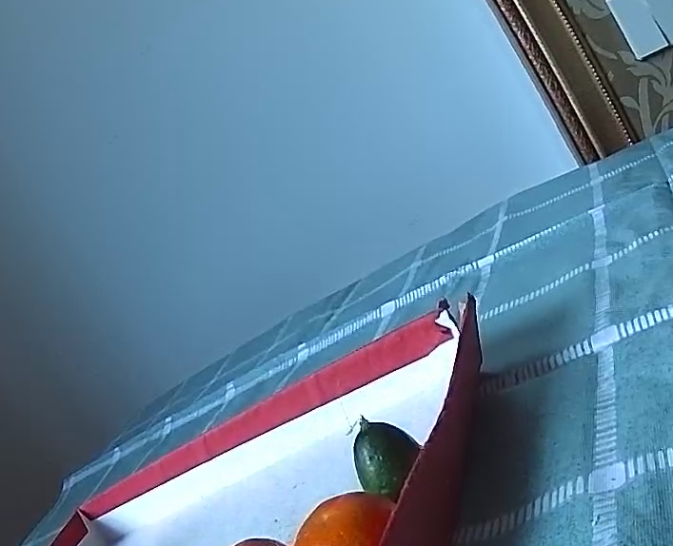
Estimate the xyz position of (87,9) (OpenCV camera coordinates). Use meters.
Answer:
(-0.378, -0.394, 0.958)

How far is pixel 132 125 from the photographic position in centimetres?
98.6

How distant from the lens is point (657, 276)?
0.328 metres

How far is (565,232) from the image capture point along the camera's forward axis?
19.31 inches

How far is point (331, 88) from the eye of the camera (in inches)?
37.05

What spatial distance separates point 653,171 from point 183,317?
71.4 centimetres

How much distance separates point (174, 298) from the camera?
3.373 ft

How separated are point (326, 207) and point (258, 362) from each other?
31.7 centimetres

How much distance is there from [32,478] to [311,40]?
2.713 feet

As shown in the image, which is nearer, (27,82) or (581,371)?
(581,371)

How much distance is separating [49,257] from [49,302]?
0.232 feet

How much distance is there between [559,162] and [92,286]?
27.25 inches

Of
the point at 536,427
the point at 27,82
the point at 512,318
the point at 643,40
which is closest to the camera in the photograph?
the point at 536,427

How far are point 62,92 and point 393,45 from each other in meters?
0.484

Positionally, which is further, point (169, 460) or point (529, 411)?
point (169, 460)

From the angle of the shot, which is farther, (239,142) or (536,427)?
(239,142)

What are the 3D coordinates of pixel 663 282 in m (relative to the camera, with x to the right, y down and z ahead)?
(0.156, 0.001, 0.318)

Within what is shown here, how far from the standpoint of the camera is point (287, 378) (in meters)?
0.579

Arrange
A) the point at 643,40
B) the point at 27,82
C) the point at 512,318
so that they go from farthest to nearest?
the point at 27,82 > the point at 643,40 > the point at 512,318

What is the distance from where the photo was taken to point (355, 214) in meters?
0.973

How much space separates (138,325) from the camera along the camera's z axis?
1.044 m

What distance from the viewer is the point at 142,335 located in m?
1.046

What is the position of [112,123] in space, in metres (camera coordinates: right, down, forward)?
(-0.328, -0.224, 0.988)
